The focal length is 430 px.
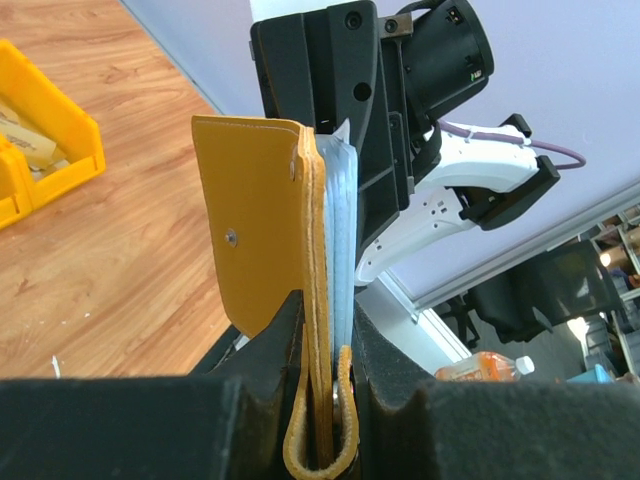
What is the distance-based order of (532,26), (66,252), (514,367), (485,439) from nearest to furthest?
(485,439) → (66,252) → (532,26) → (514,367)

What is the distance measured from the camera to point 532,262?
8.976 feet

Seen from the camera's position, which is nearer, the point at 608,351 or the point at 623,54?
the point at 623,54

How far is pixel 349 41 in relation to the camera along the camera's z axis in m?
0.19

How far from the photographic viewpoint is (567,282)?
2.54m

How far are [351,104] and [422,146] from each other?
185 mm

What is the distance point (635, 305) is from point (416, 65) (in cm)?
561.6

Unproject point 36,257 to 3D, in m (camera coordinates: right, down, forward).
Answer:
(-0.328, 0.020, 0.504)

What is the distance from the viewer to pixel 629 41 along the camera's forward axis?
0.66m

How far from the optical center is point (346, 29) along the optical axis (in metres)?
0.19

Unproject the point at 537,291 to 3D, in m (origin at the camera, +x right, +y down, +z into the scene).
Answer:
(1.296, 0.306, 2.520)

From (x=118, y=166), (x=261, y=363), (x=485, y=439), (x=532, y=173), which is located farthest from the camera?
(x=118, y=166)

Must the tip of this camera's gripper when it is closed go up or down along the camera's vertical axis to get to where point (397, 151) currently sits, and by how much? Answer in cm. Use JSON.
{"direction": "up", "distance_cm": 6.4}

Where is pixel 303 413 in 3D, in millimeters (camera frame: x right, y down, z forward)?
(-3, 32, 79)

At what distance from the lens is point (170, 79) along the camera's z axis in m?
0.83

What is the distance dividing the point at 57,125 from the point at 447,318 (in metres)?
2.50

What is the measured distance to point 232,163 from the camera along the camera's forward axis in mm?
144

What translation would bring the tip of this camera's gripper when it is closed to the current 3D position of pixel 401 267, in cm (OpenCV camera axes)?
(18.6, 4.4, 84.8)

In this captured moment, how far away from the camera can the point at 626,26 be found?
0.65 m

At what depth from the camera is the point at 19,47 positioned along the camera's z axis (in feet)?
2.09

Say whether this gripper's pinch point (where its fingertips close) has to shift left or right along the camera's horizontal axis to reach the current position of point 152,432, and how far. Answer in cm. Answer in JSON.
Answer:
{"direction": "left", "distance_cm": 1.6}

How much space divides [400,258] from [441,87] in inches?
14.39

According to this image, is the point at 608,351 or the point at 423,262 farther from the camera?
the point at 608,351

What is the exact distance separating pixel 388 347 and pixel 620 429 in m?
0.06

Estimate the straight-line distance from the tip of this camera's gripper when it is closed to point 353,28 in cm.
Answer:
12.0

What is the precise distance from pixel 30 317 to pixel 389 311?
0.67 metres

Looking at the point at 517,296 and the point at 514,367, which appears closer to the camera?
the point at 514,367
